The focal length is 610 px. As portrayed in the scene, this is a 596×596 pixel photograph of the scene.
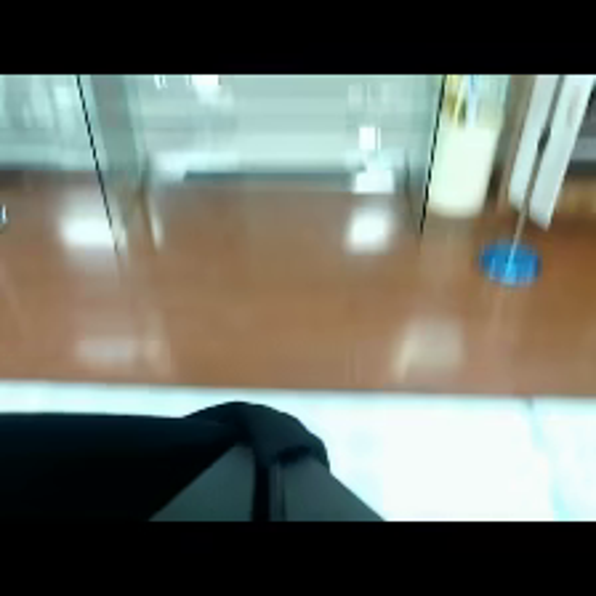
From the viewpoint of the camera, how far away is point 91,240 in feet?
3.511

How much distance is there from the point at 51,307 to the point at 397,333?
52.1 centimetres

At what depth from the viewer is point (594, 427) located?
73.0cm

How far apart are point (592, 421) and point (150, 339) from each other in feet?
1.909

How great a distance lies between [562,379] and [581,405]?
0.151ft

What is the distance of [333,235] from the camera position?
3.486 feet

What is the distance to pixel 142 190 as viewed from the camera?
1201mm

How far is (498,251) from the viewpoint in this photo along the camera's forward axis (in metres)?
1.002

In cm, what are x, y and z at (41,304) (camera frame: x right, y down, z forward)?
(-33.6, -4.1, 94.2)

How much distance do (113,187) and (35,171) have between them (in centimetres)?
20.2

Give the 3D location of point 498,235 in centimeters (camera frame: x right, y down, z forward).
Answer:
(41.1, -16.4, 104.5)

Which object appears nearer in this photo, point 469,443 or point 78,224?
point 469,443

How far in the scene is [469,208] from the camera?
1.109 metres

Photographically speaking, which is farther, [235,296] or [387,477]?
[235,296]

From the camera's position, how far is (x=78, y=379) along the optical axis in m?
0.820

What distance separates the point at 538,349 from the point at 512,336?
3.9 cm

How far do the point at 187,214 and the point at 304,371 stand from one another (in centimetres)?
45.6

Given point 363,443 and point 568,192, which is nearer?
point 363,443

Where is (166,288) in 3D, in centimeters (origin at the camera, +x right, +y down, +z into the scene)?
(-14.6, -6.7, 96.3)

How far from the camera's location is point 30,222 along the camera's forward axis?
1121 millimetres

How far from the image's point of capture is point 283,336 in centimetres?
87.2
